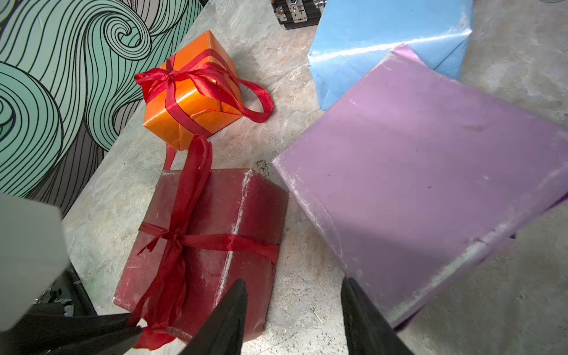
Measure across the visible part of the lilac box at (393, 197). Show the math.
Physical size ≈ 13.4 cm
Edges: (332, 251), (503, 101)
Size in pixels = sqrt((503 - 332)^2 + (251 - 101)^2) = 227 px
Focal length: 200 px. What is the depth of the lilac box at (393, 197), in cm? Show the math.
Distance from the camera = focal length * physical size / size in pixels = 200 * 13.4 / 227 = 11.8 cm
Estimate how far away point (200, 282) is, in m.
0.16
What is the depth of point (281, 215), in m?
0.23
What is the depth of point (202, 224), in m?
0.18
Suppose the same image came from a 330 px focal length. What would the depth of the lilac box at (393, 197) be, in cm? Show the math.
Distance from the camera = focal length * physical size / size in pixels = 330 * 13.4 / 227 = 19.5 cm
